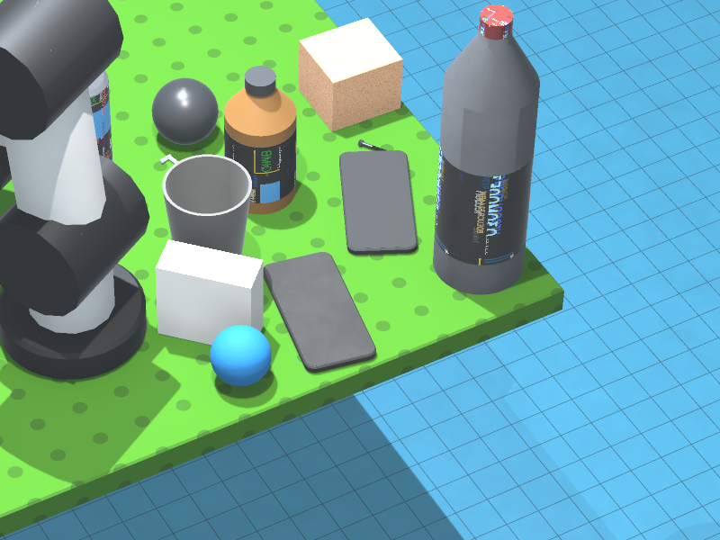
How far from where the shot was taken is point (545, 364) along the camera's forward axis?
12.488 feet

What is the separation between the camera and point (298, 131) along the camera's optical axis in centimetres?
292.7

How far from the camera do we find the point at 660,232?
3.988 meters

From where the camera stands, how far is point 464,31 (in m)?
4.281

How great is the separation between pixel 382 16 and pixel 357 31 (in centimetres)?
137.1

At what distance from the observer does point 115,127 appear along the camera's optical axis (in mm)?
2925

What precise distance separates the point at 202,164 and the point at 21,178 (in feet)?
0.780

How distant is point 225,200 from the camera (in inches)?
108.56

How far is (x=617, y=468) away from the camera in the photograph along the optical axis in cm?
368.2

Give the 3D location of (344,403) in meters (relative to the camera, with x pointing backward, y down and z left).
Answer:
(-3.749, 0.173, 0.020)

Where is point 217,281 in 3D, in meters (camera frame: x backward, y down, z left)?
(-2.651, 0.010, 0.131)

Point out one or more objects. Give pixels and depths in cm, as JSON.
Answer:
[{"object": "ball", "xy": [184, 111], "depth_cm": 286.1}, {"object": "cup", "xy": [208, 202], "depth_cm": 276.4}]

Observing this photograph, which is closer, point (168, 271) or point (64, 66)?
point (64, 66)

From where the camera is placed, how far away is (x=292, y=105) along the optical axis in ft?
9.161

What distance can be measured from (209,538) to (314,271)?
0.886 metres

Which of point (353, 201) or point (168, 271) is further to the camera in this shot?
point (353, 201)

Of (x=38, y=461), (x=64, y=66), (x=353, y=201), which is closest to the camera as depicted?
(x=64, y=66)

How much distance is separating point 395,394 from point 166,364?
1.093 metres
